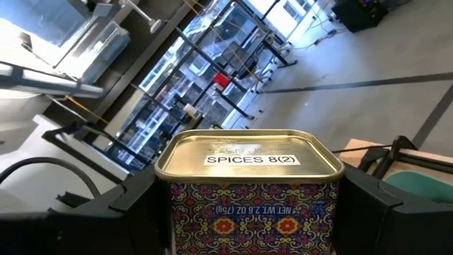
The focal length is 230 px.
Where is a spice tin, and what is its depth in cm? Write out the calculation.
Location: (252, 178)
Endpoints: (170, 192), (337, 192)
Apparent size = 337 − 170 = 167 px
Actual size ≈ 5.6 cm
Depth = focal length × actual size / apparent size = 230 × 5.6 / 167 = 7.7 cm
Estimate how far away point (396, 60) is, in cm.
221.4
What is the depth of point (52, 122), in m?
4.664
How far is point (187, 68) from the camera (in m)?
4.626
